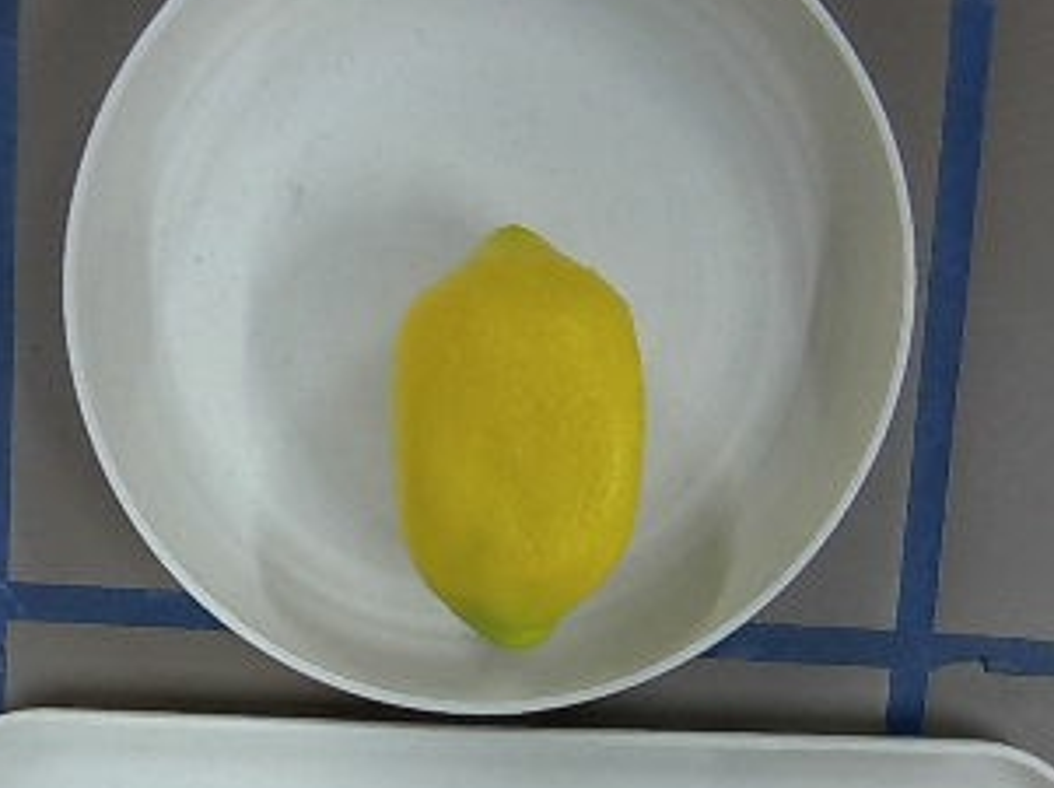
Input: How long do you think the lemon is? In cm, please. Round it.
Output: 10
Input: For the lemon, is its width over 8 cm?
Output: nope
